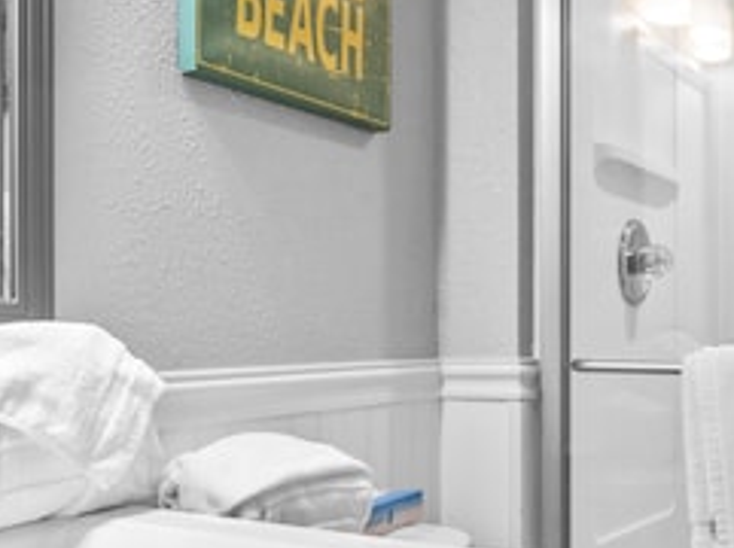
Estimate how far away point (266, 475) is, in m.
1.076
